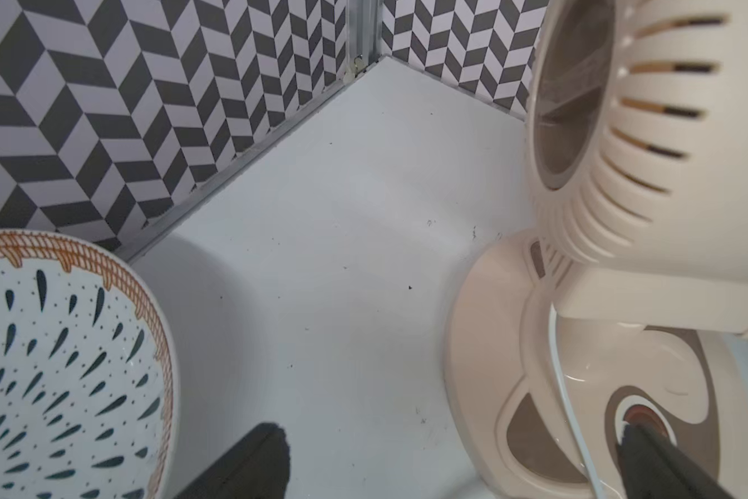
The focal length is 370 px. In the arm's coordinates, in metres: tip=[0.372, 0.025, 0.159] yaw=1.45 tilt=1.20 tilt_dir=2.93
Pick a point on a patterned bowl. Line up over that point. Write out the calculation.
Patterned bowl: at (14, 383)
Spot straight below the gripper: (357, 493)
Error right in the picture: about -0.187 m
Error up in the picture: about 0.041 m
Picture right, in the arm's axes = (cos(yaw), sin(yaw)) = (cos(1.45), sin(1.45)) = (0.121, 0.993)
Picture up, in the arm's axes = (-sin(yaw), cos(yaw)) = (-0.993, 0.121)
Move = error right * picture right + error up * picture up = -0.187 * (0.121, 0.993) + 0.041 * (-0.993, 0.121) = (-0.063, -0.181) m
New position = tip + move = (0.372, 0.025) + (-0.063, -0.181) = (0.309, -0.156) m
Distance to move = sqrt((-0.063)^2 + (-0.181)^2) = 0.192 m
Lined up already (within 0.02 m)? 0.192 >= 0.02, so no
